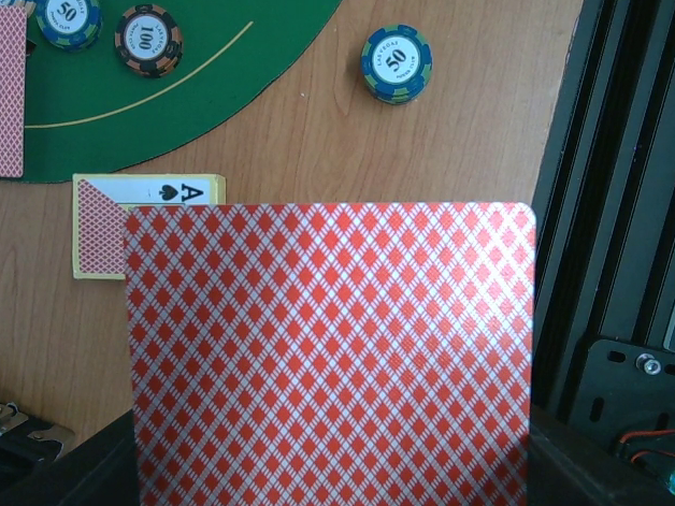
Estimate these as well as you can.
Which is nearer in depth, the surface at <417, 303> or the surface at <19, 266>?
The surface at <417, 303>
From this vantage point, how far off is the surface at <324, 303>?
0.063 m
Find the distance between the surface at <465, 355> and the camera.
0.065 m
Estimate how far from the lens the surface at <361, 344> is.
0.064 m
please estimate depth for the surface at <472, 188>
0.262 m
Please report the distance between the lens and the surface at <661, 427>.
0.259 m
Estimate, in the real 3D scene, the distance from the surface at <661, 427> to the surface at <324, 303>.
0.300 m
